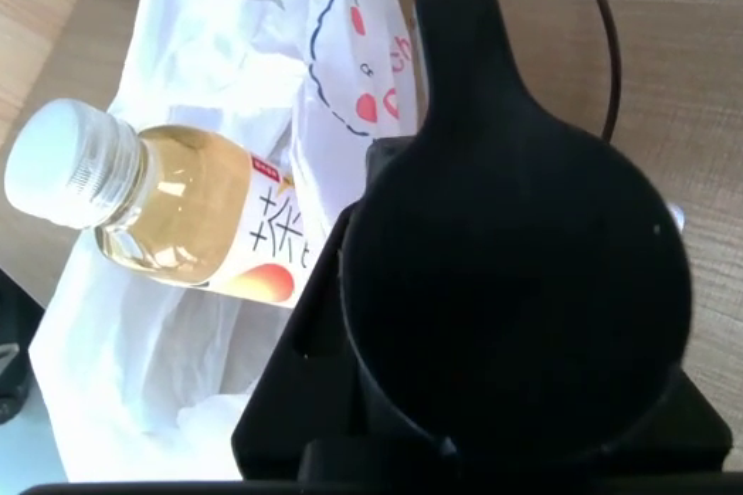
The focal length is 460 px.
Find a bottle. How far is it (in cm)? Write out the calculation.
Location: (186, 204)
Edges: (144, 272), (181, 126)
Size in the image = sqrt((181 - 144)^2 + (272 - 126)^2) = 151 px
Physical size ≈ 5.8 cm
Depth = focal length * physical size / size in the image = 460 * 5.8 / 151 = 17.7 cm
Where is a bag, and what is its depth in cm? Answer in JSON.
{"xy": [224, 57], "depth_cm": 28.1}
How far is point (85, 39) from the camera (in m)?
0.54
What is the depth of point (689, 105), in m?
0.24
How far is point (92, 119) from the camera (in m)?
0.15
